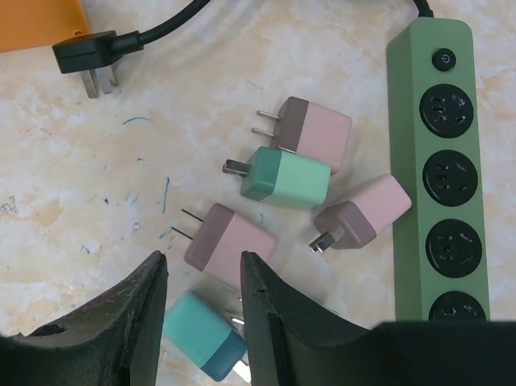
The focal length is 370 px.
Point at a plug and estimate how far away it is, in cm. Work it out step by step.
Location: (312, 130)
Opposite edges: (257, 111), (346, 147)
Size in the image = √((346 - 257)² + (147 - 111)²) = 96 px
Real size ≈ 6.4 cm
Distance from the camera = focal length × real size / size in the image = 370 × 6.4 / 96 = 24.7 cm
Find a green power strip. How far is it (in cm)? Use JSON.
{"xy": [441, 260], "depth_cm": 22.7}
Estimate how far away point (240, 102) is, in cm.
25.9
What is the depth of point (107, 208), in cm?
24.2
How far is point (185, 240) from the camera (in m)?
0.24
